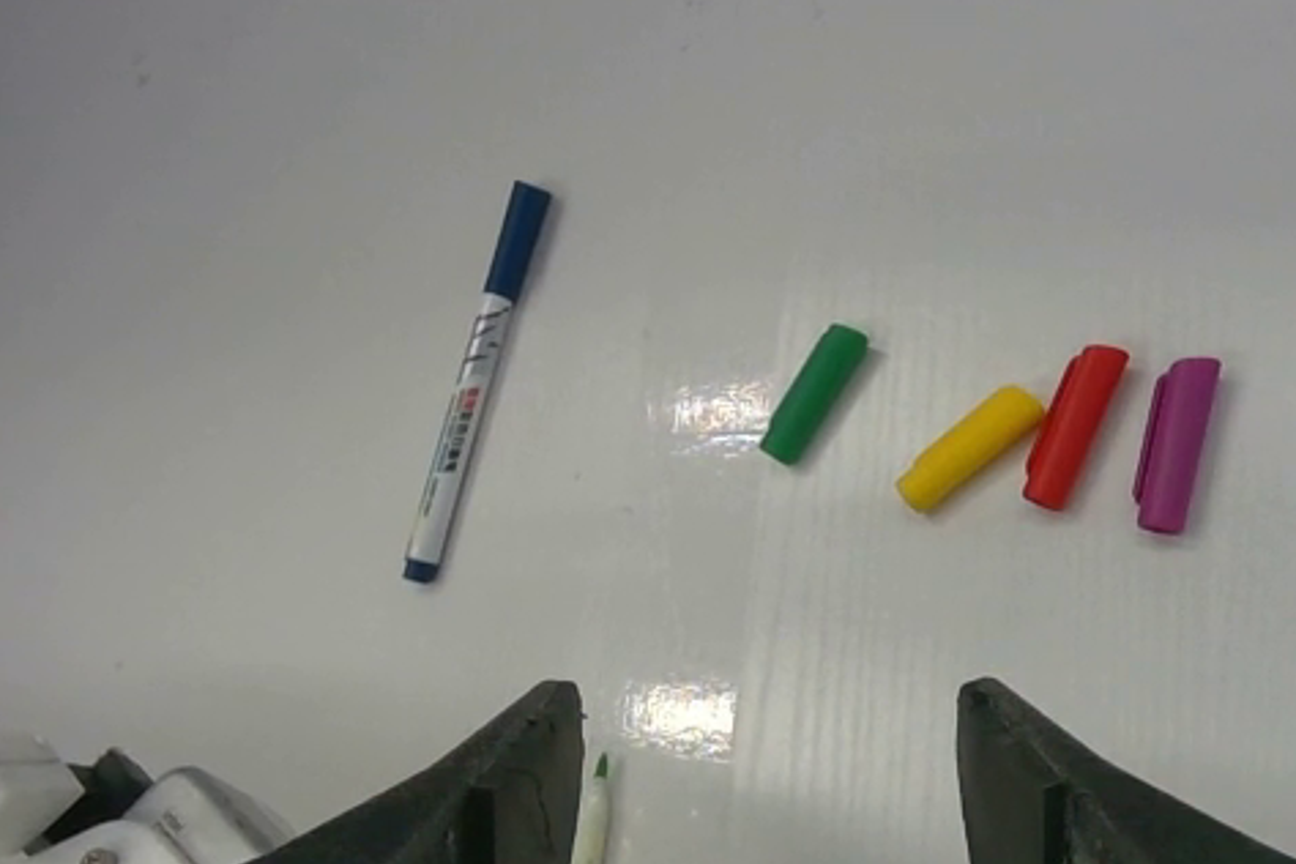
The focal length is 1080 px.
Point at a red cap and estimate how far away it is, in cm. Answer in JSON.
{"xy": [1095, 370], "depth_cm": 26.3}
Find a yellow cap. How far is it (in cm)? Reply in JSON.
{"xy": [1010, 411], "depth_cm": 27.2}
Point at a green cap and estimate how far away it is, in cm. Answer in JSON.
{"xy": [840, 354], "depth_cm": 29.7}
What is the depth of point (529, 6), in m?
0.389
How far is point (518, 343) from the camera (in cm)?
36.3
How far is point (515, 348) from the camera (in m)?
0.363
